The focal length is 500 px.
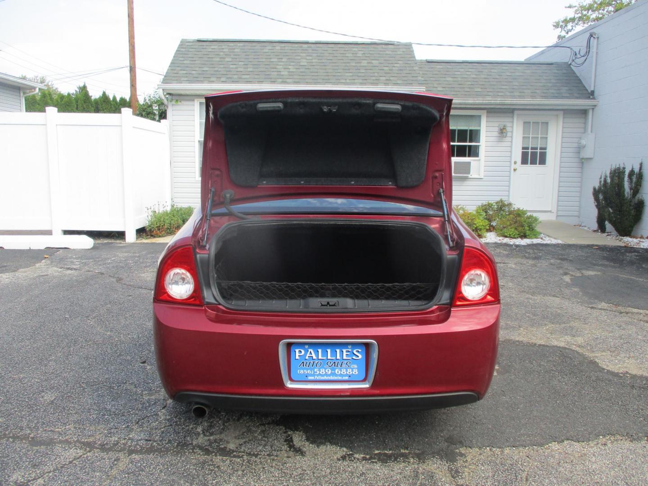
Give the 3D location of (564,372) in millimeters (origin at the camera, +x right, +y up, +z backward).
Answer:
(1621, -873, -3385)

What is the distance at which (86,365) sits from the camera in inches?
135

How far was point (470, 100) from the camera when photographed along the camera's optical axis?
10.7 metres

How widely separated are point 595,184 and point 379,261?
29.2 ft

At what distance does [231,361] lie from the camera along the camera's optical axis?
7.04 feet

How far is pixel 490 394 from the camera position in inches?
120

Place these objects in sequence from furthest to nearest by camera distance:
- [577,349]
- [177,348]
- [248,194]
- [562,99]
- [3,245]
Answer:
[562,99] → [3,245] → [577,349] → [248,194] → [177,348]

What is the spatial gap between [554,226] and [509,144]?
6.82 feet

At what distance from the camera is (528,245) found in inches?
334

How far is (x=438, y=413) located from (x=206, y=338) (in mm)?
1429

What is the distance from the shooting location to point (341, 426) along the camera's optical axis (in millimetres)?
2652

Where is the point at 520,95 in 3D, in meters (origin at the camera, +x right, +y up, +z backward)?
(4.28, 3.21, -10.93)

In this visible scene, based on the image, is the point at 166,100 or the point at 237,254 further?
the point at 166,100

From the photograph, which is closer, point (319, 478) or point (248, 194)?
point (319, 478)

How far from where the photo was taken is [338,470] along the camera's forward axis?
2260 mm

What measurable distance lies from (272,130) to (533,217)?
304 inches

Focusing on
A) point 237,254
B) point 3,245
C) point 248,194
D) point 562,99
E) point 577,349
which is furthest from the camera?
point 562,99

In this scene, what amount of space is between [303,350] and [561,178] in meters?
10.6

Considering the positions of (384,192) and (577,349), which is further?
(577,349)

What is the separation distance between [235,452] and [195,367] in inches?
21.0

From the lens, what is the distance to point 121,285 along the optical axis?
5648 mm

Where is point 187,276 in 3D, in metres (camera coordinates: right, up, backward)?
(-0.62, -0.15, -2.27)

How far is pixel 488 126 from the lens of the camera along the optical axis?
36.5ft
